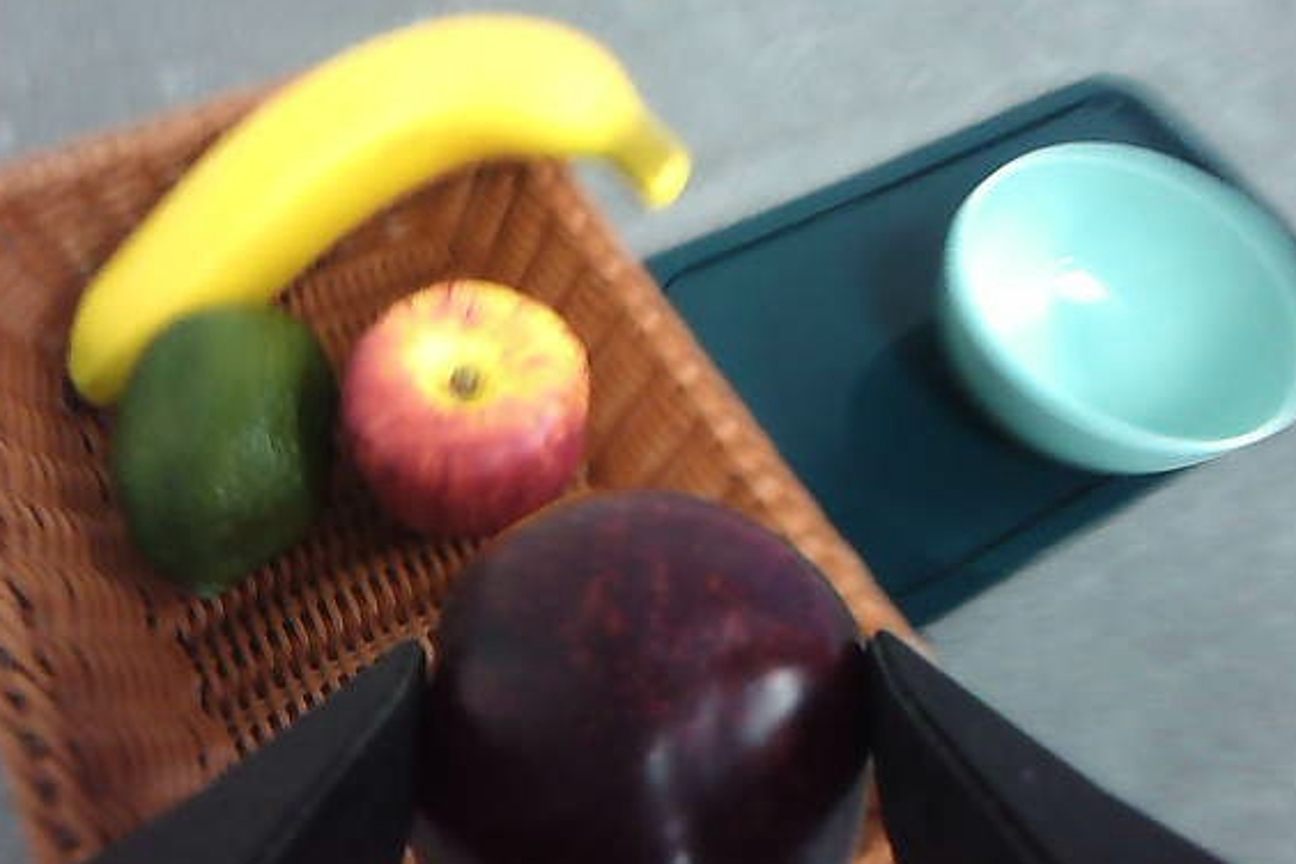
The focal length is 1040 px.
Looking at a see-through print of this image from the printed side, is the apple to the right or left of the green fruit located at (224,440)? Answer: right
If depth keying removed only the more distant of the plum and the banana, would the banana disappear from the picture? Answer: yes
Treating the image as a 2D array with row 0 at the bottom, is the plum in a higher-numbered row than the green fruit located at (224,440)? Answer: no
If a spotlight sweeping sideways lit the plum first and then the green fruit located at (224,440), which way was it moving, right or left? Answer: left
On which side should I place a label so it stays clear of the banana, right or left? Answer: right
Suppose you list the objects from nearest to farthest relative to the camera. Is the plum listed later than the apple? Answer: no
